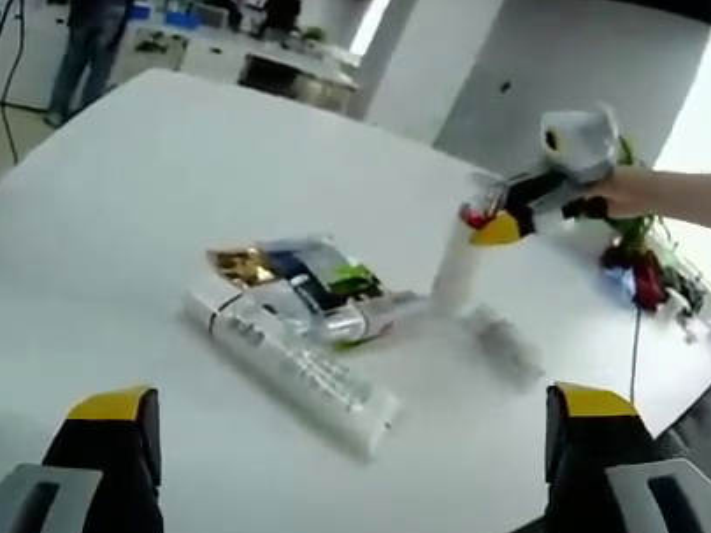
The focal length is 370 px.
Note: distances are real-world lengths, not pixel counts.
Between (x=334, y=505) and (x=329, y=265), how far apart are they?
0.869ft

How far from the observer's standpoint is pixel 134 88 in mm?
666

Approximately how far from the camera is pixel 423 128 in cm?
290.0

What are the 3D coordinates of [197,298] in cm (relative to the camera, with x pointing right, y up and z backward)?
(-12.4, -2.7, -27.5)

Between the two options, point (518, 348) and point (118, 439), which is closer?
point (118, 439)

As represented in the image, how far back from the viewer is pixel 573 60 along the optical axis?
89.86 inches

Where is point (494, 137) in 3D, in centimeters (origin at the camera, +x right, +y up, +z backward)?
(125.4, 113.0, -302.8)

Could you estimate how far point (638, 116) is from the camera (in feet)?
6.082

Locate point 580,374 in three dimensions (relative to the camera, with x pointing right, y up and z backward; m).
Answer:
(0.314, -0.157, -0.439)

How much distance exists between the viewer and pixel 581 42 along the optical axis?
2.190m

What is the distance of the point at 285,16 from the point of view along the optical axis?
336.8 centimetres

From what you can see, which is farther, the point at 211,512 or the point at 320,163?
the point at 320,163

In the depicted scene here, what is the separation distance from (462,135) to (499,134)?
46.8 cm

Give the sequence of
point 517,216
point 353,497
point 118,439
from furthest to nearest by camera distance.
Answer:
point 517,216
point 353,497
point 118,439

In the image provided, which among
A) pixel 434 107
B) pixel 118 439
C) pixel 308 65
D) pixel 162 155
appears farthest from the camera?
pixel 434 107

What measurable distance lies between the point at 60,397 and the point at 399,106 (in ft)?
9.549

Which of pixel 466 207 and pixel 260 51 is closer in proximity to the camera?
pixel 466 207

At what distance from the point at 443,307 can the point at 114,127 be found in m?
0.567

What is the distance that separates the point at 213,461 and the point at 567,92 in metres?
3.154

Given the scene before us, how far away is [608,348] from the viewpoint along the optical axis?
1.793 ft

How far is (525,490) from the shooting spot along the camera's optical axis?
25.7 centimetres

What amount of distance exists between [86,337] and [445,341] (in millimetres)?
343

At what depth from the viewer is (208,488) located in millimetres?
180
